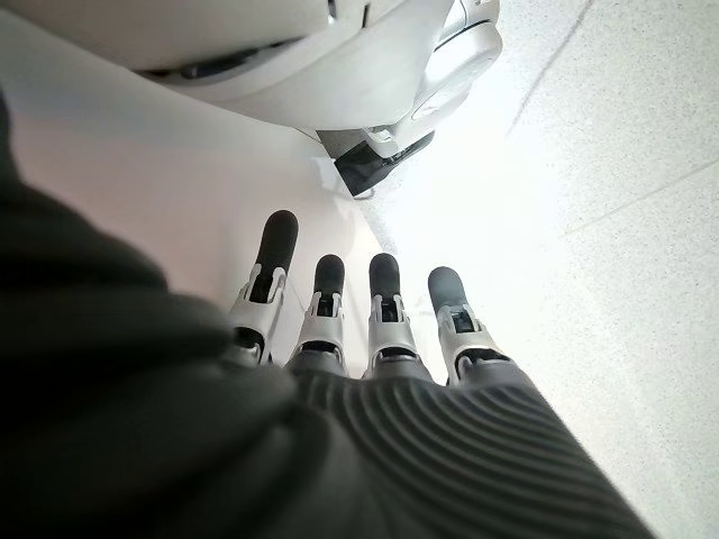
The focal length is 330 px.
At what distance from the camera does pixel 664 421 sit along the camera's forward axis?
0.515 m

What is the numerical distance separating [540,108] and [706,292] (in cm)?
35.9

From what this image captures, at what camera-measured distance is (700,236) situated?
0.461 m

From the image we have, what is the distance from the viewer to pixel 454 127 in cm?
49.5

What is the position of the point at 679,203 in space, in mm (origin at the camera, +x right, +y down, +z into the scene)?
(489, -97, 459)

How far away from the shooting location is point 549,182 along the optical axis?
1.597 feet

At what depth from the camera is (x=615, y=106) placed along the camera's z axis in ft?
1.494

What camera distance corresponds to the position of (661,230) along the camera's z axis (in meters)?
0.470

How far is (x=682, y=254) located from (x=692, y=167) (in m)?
0.120

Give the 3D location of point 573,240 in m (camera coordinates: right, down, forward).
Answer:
(0.360, -0.047, 0.495)

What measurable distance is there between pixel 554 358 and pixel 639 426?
0.175 m

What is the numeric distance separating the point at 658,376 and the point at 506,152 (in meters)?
0.418

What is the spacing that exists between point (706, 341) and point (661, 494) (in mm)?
269

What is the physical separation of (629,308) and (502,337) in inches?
7.19

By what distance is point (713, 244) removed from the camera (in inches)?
18.02

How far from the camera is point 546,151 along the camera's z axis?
48.0cm

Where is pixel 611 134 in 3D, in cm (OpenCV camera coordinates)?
(39.2, -19.3, 46.2)

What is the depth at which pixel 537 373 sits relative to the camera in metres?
0.535
